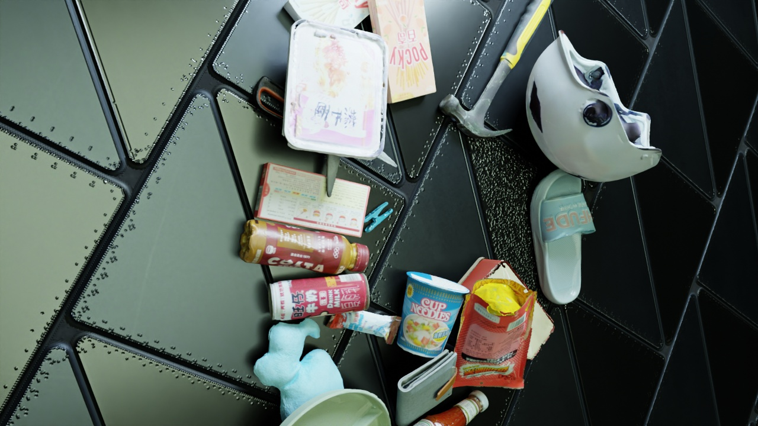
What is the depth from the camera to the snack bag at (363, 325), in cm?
79.7
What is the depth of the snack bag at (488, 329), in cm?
84.0
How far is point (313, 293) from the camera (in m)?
0.72
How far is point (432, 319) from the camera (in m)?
0.77
